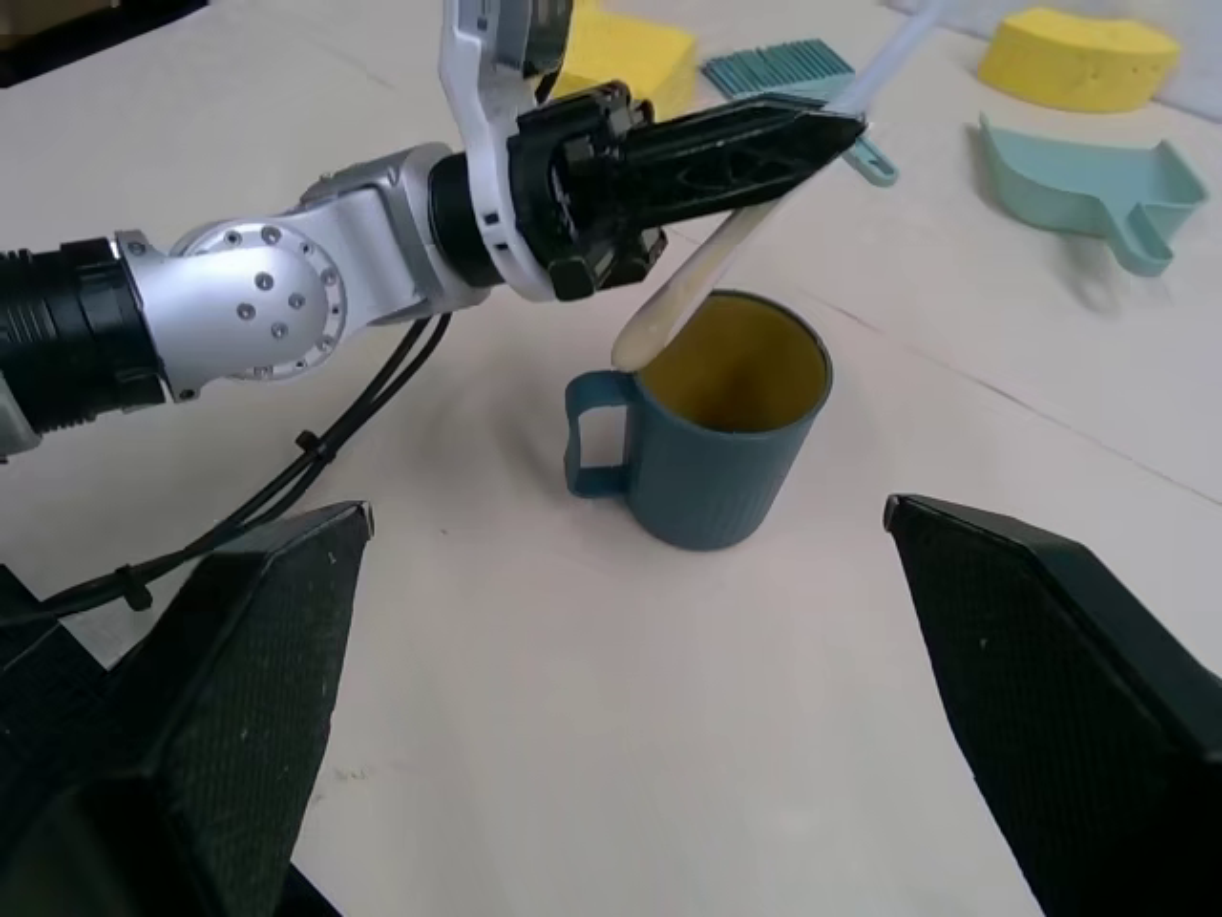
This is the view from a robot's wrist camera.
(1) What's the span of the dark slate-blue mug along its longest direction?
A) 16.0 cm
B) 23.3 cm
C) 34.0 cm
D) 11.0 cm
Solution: D)
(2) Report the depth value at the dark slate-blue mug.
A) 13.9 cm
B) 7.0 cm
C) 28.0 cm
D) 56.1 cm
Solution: C)
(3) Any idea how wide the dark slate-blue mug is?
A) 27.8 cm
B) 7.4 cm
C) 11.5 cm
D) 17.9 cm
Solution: B)
